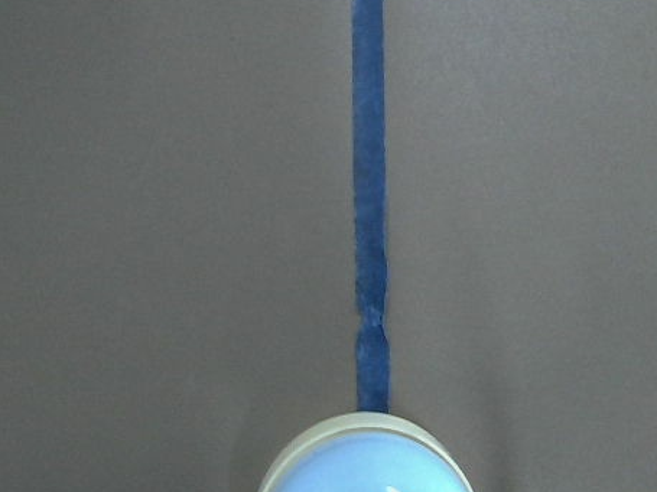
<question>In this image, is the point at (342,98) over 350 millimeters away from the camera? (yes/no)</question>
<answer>no</answer>
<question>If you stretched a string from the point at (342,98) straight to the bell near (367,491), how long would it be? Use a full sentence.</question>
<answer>Going straight from the point at (342,98) to the bell near (367,491) covers 113 millimeters.</answer>
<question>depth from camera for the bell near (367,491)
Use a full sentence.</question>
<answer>Looking through the camera, the bell near (367,491) is about 170 millimeters away.</answer>
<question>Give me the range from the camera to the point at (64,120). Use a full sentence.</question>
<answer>The point at (64,120) is at a depth of 203 millimeters.</answer>
